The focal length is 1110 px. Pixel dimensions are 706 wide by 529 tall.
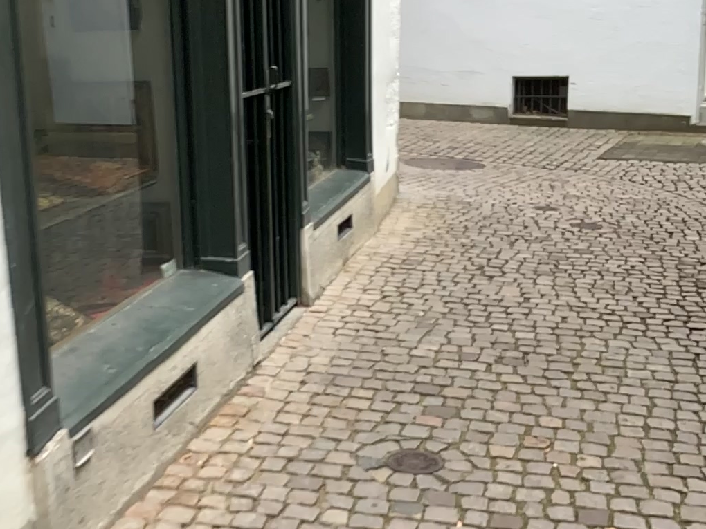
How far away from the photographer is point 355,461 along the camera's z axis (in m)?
3.57

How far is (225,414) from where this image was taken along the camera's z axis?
13.0 ft

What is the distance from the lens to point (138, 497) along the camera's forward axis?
328 centimetres

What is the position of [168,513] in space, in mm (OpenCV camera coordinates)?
(-531, 718, 3169)

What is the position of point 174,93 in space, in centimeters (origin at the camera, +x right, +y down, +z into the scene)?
(-66, -63, 405)

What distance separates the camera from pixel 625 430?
12.7 ft

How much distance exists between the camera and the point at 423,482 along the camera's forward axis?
11.2 feet

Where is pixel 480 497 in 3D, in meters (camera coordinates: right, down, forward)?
(0.38, 0.70, 3.32)

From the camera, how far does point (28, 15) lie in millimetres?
3981

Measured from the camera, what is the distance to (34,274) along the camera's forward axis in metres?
2.69

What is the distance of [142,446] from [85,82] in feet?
4.73

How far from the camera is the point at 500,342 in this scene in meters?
4.85

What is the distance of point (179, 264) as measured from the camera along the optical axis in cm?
419
